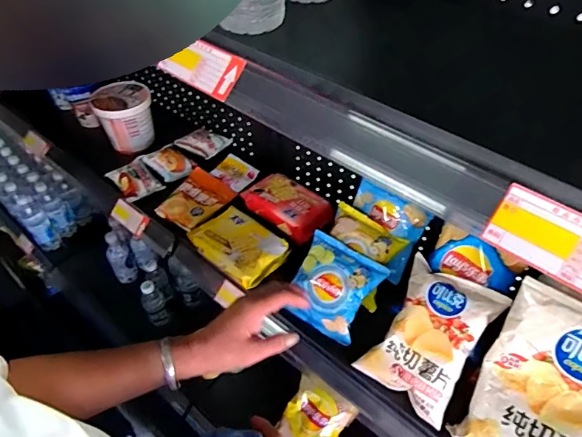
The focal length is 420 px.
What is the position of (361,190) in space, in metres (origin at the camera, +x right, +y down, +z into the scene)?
(0.117, -0.047, 0.693)

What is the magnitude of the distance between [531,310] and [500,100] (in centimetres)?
24.2

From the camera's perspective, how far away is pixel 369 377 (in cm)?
56.6

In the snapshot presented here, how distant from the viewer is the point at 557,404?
1.555 feet

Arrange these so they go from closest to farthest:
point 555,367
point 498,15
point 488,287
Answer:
point 498,15 → point 555,367 → point 488,287

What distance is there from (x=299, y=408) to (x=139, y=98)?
0.768 metres

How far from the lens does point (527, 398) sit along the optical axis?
1.598 feet

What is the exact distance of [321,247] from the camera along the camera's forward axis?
0.637 meters

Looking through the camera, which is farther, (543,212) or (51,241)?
(51,241)

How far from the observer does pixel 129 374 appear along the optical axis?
45.7 centimetres

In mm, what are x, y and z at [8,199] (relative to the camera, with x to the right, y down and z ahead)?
(-912, -61, 1395)

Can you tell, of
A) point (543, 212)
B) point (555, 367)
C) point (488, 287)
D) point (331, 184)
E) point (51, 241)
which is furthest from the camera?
point (51, 241)

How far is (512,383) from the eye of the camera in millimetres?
498

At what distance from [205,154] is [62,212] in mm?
804

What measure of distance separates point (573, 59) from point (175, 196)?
2.028ft

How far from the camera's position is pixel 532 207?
242 mm

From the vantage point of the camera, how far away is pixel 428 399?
1.693 feet

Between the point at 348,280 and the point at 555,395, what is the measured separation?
278 mm

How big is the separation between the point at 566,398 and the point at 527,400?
1.63 inches

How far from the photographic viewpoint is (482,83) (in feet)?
1.493

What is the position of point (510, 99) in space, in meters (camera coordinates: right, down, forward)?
(0.237, -0.129, 0.449)

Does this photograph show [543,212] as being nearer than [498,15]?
Yes

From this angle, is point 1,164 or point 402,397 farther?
point 1,164
